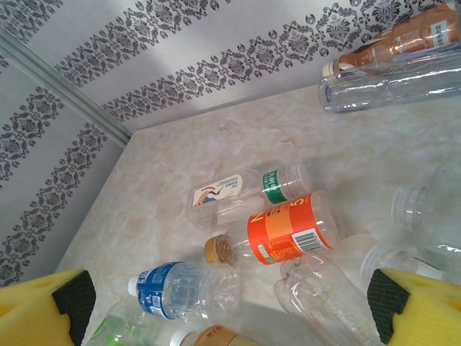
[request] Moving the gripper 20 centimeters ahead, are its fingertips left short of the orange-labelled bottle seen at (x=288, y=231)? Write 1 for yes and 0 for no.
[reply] 0
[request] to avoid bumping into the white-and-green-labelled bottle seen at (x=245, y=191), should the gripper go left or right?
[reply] left
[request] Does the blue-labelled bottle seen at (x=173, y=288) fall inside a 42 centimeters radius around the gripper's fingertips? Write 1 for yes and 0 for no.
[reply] 1
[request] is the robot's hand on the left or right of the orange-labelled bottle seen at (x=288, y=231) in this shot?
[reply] left
